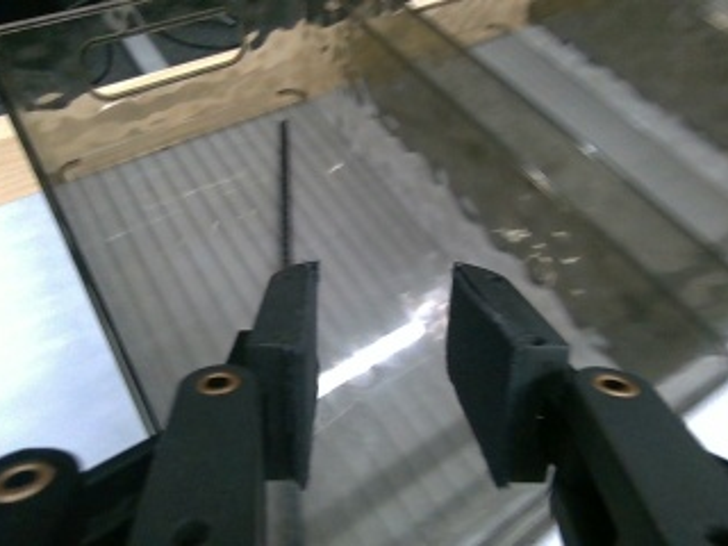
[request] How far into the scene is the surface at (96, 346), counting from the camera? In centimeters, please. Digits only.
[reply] 20.5
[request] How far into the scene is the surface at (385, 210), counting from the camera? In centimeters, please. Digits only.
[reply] 26.2
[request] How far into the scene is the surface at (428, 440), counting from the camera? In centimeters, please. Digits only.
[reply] 20.2
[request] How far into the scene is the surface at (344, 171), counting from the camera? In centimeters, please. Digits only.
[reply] 27.4
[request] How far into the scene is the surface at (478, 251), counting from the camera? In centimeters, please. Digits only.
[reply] 22.9
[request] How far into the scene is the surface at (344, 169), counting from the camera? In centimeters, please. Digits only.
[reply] 27.5
